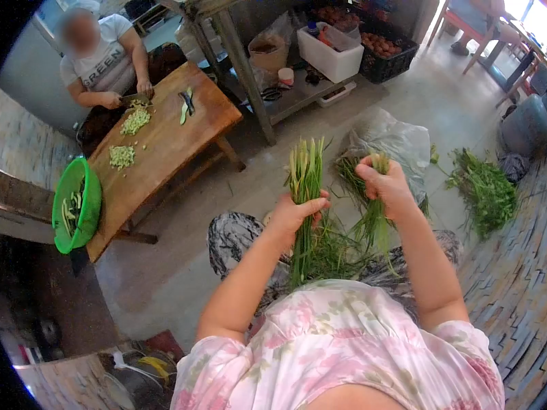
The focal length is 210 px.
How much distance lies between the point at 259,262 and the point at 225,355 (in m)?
0.170

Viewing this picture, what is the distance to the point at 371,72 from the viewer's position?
2.498ft

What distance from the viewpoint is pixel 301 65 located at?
87.0 centimetres

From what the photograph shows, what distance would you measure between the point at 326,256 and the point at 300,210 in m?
0.540

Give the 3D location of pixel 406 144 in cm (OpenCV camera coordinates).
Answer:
(56.9, -26.4, 74.7)

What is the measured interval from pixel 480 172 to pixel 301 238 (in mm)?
1136

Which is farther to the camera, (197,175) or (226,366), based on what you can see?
(197,175)

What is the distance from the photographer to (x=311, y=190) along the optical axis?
1.170 feet

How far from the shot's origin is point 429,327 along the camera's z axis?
0.748ft

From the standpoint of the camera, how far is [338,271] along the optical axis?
80.5 centimetres

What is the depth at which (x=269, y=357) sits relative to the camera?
20.4 cm

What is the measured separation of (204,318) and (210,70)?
1010 millimetres

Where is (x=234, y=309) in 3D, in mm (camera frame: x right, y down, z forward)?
(-66, 167, 306)

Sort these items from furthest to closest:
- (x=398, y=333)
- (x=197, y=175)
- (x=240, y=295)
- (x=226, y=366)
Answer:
1. (x=197, y=175)
2. (x=240, y=295)
3. (x=398, y=333)
4. (x=226, y=366)

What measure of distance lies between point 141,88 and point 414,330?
1.165m

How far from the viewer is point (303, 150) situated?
32.6cm

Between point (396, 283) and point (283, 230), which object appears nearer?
point (283, 230)

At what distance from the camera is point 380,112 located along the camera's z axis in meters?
0.781

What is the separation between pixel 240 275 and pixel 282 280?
6.95 inches

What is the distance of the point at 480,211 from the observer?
2.263 feet

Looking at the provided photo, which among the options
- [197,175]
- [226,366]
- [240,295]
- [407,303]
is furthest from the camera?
[197,175]

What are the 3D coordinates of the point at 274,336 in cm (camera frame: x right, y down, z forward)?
(-0.2, 17.5, 24.0)

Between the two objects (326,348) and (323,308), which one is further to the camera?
(323,308)
